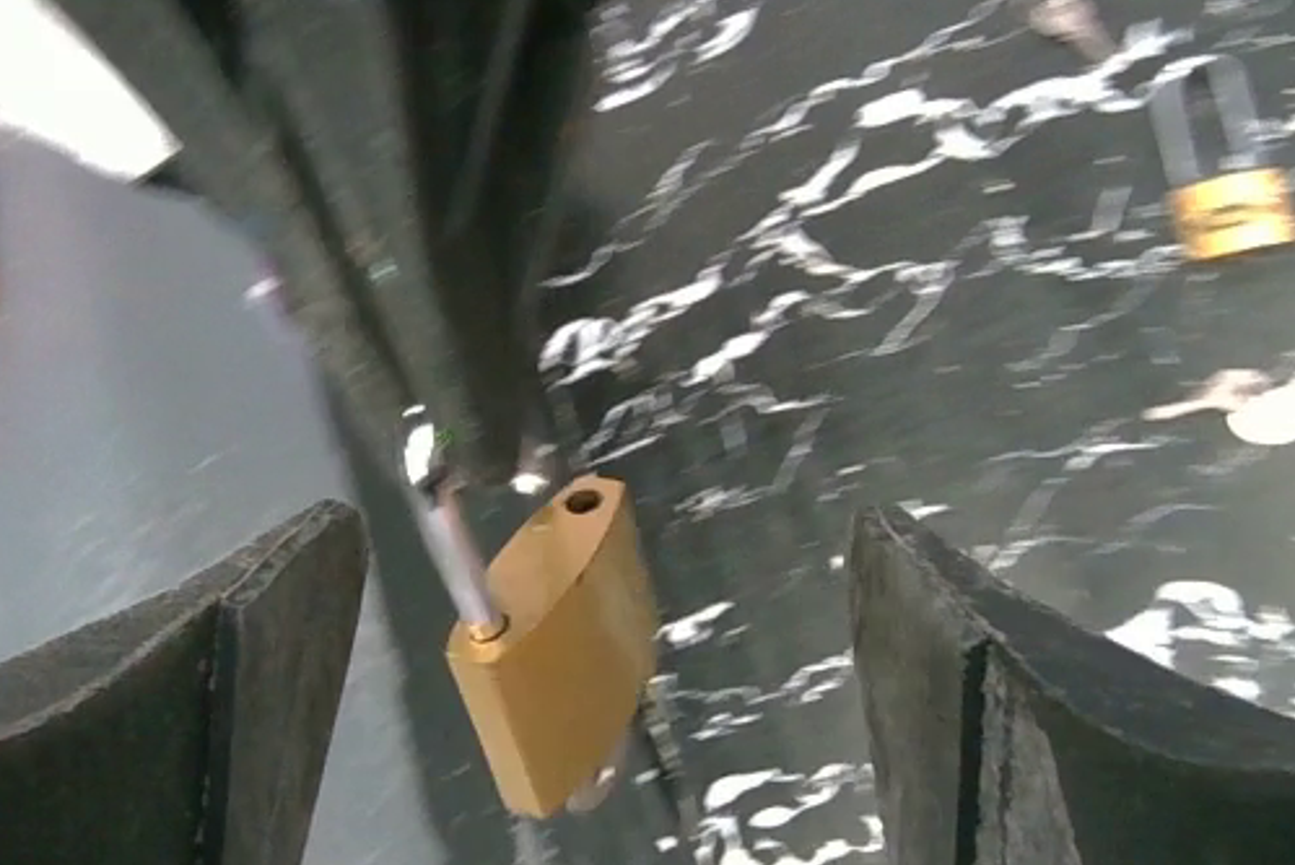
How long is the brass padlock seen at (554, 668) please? 5.0 cm.
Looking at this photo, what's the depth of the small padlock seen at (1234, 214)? 36.7 cm.
